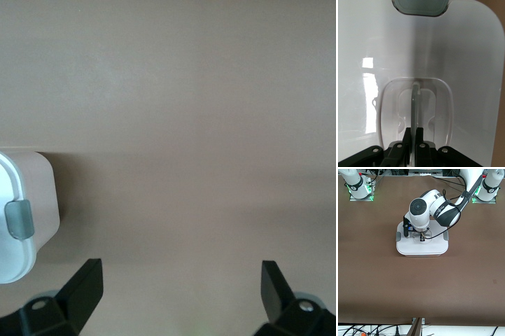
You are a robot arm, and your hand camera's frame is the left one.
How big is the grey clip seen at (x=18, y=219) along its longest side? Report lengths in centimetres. 6.8
